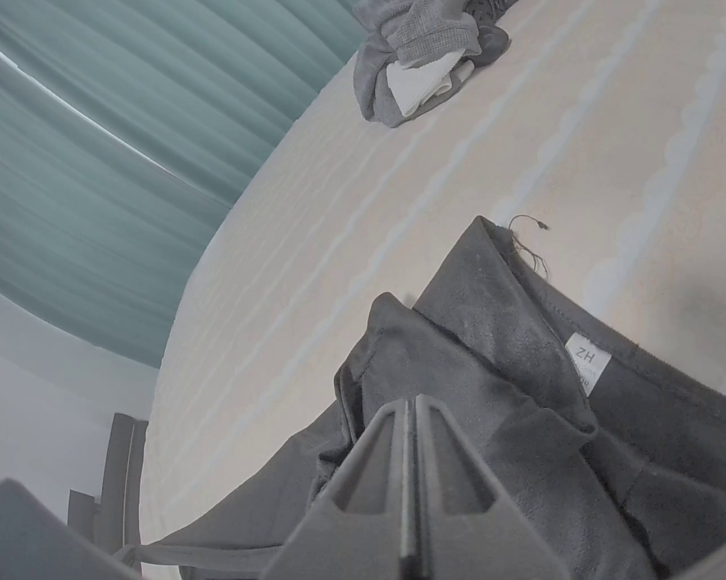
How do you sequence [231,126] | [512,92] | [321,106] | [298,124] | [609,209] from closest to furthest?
[609,209]
[512,92]
[321,106]
[298,124]
[231,126]

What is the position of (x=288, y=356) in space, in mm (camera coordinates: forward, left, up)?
(299, 77, -68)

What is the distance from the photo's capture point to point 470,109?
228mm

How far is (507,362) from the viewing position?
119 mm

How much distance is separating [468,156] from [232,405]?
0.41m

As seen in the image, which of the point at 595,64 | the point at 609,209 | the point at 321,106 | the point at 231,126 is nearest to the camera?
the point at 609,209

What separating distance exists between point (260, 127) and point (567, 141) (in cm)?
151.6

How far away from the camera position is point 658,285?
0.09 meters

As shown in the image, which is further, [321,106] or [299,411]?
[321,106]

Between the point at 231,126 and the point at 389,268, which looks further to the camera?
the point at 231,126

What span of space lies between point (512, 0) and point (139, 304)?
7.873 feet

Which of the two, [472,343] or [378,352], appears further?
[378,352]

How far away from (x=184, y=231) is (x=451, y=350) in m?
1.83

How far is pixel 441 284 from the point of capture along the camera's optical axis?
6.17 inches

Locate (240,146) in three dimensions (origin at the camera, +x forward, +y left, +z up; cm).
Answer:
(134.6, 64.8, 71.0)

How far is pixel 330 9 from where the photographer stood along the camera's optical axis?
3.314ft

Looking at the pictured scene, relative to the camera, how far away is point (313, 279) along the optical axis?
322mm

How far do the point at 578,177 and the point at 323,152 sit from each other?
470mm

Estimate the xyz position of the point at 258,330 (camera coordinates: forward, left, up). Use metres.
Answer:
(0.391, 0.142, -0.057)

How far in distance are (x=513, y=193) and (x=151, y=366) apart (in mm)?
2832

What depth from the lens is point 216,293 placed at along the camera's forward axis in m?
0.72

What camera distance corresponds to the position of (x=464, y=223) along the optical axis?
0.19 metres

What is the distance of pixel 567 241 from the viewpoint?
127 millimetres
